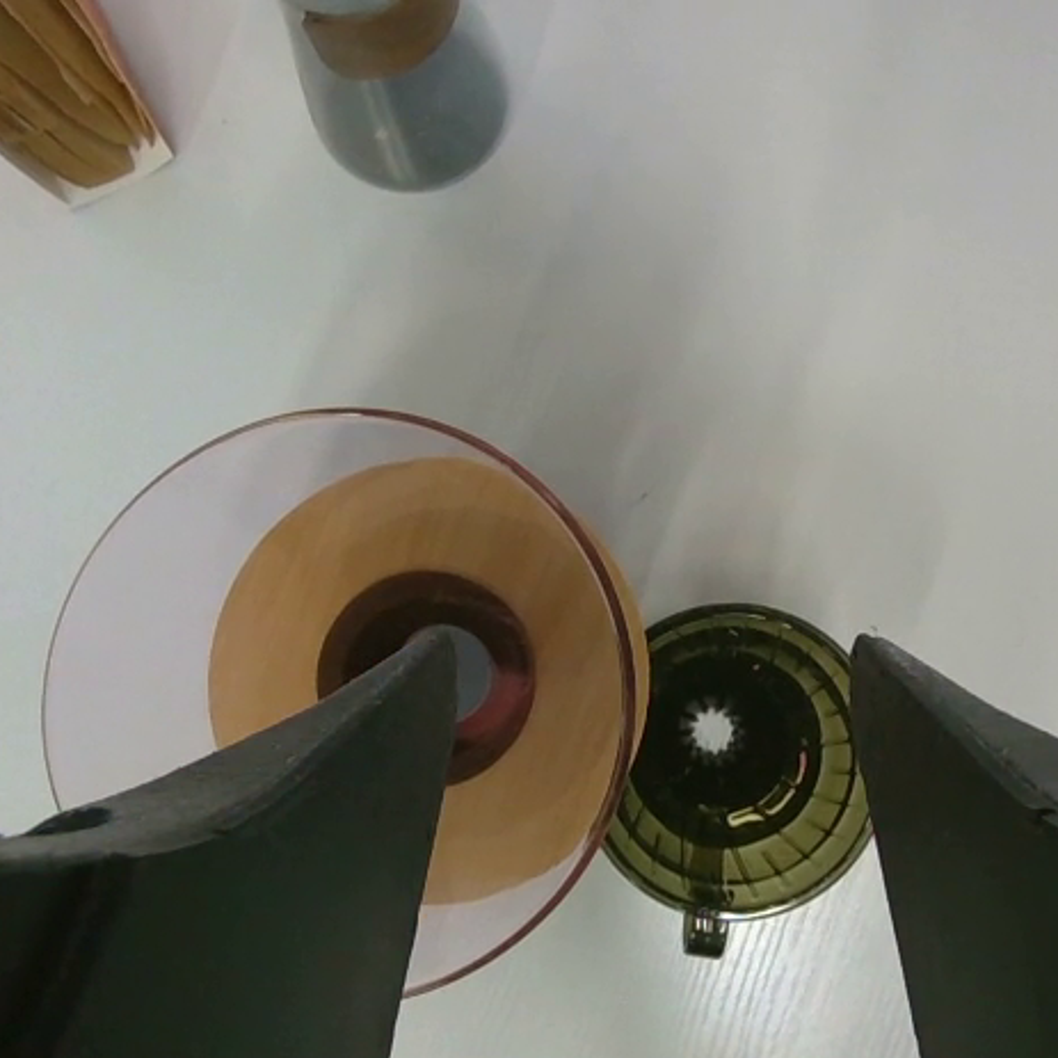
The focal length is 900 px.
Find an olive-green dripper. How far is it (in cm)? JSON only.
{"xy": [734, 766], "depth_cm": 36.4}
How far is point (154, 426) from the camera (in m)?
0.391
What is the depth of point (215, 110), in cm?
40.5
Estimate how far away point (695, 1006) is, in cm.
37.3
